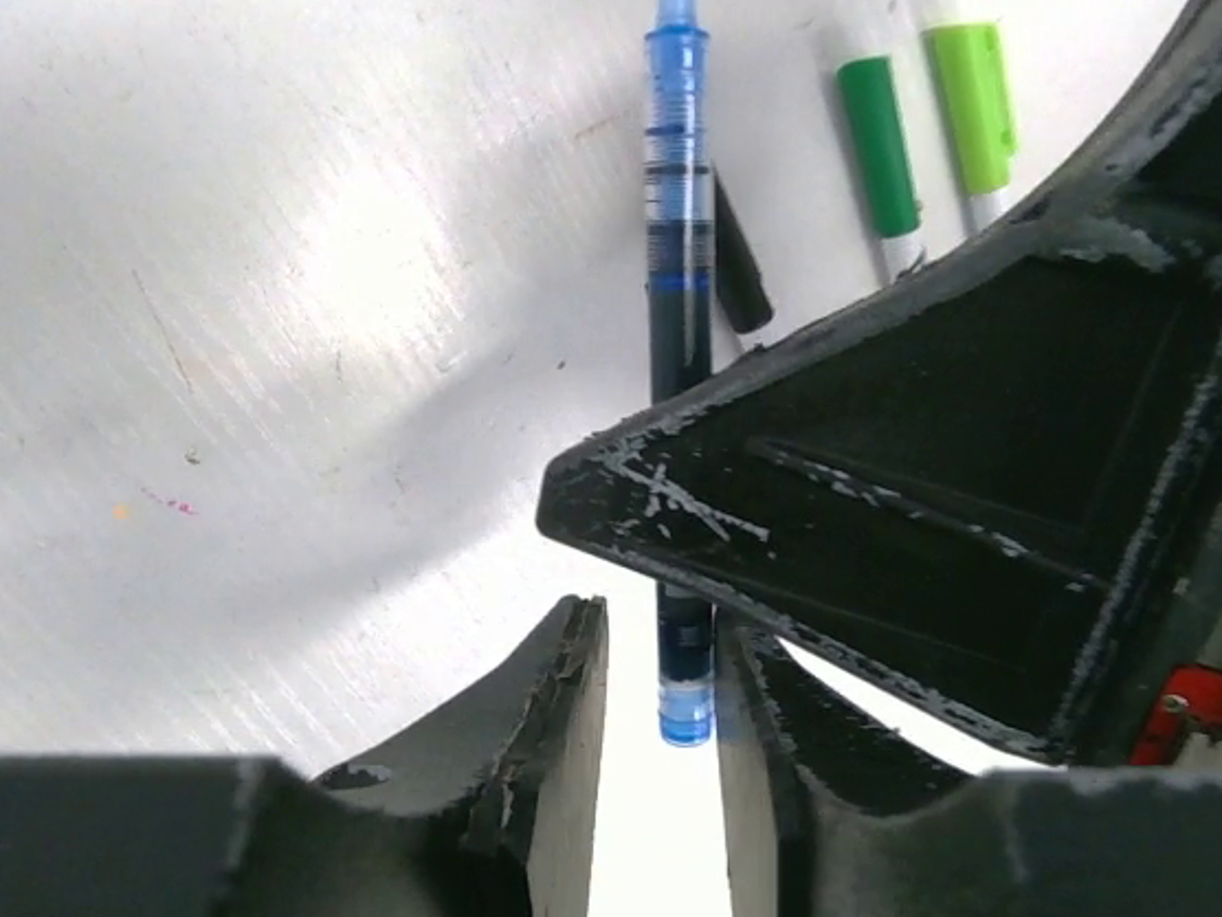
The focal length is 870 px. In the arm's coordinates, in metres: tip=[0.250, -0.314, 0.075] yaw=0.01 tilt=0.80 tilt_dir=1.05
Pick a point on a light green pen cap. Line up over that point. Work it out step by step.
Light green pen cap: pixel (968, 51)
Going straight down, the gripper lands at: (658, 614)
Gap right in the picture: about 0.107 m
Gap up in the picture: about 0.115 m
Picture right, in the arm's axes = (cos(yaw), sin(yaw)) = (cos(0.01), sin(0.01)) = (1.000, 0.010)
Picture up, in the arm's axes = (-sin(yaw), cos(yaw)) = (-0.010, 1.000)
Move = gap right * picture right + gap up * picture up = 0.107 * (1.000, 0.010) + 0.115 * (-0.010, 1.000) = (0.106, 0.116) m
Goal = tip + move = (0.250, -0.314) + (0.106, 0.116) = (0.356, -0.198) m
Length of the move = sqrt(0.106^2 + 0.116^2) = 0.157 m
Lined up to begin with (within 0.02 m)? 0.157 >= 0.02, so no
